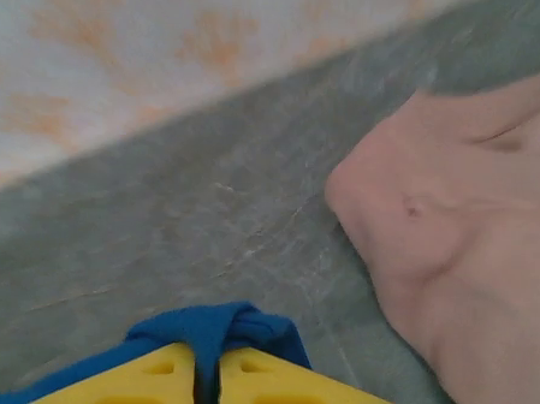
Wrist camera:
In the wrist camera view, aligning the jaws with the cloth at (x=212, y=331) takes a move of 0 centimetres to the right and 1 centimetre up.
In camera coordinates, the cloth at (x=212, y=331) has a depth of 9 centimetres.
